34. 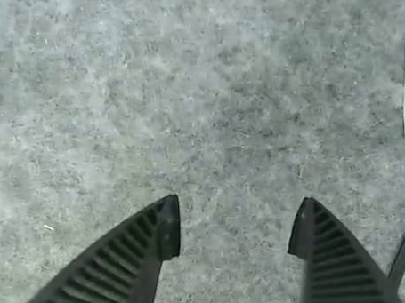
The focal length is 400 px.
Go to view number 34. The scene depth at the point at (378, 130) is 17 centimeters.
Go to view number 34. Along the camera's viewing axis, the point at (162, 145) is 17 centimeters out.
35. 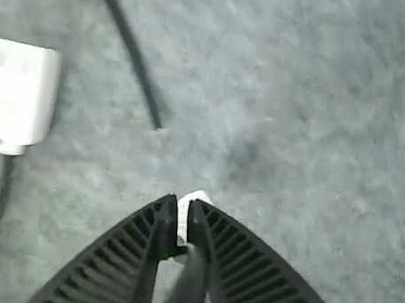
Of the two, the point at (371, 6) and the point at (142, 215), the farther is the point at (371, 6).
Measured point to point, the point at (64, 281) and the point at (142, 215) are 3 centimeters apart.
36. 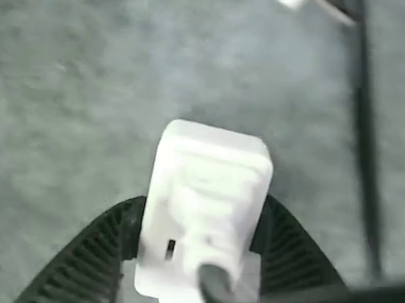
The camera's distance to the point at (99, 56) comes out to 12 centimeters.
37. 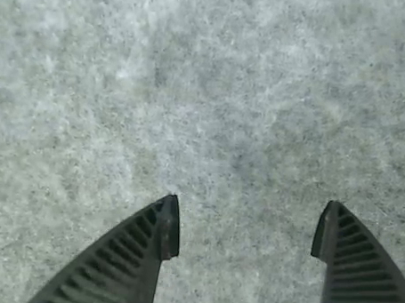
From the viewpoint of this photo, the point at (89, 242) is 17 centimeters away.
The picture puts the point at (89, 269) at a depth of 9 centimeters.
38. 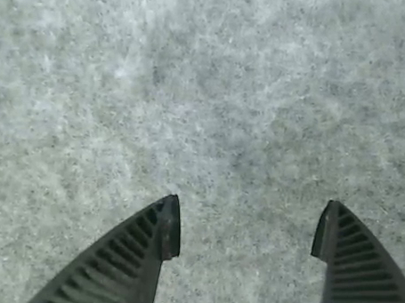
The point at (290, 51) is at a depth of 16 centimeters.
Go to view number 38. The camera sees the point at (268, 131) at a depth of 16 centimeters.
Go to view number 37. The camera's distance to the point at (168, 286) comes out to 17 centimeters.
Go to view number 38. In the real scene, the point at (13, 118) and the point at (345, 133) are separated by 13 centimeters, point to point.
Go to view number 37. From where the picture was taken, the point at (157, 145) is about 16 centimeters away.
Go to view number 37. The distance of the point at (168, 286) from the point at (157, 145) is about 6 centimeters.
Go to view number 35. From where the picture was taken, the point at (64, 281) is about 9 centimeters away.
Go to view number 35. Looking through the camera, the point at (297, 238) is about 23 centimeters away.
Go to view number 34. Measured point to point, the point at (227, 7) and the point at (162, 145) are 7 centimeters apart.
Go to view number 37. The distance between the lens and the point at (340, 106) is 16 centimeters.
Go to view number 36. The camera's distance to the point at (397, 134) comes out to 13 centimeters.
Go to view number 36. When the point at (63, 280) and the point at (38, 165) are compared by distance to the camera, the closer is the point at (63, 280).
